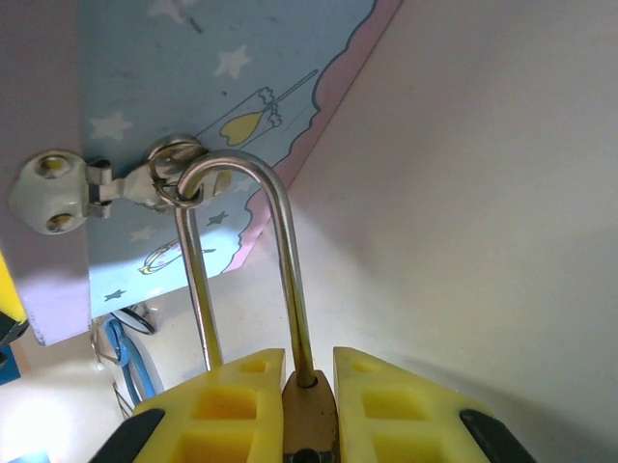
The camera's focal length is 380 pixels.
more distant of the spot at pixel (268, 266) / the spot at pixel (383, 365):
the spot at pixel (268, 266)
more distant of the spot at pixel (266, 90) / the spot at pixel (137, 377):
the spot at pixel (137, 377)
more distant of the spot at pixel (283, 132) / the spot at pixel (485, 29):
the spot at pixel (283, 132)
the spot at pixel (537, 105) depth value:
0.061 m
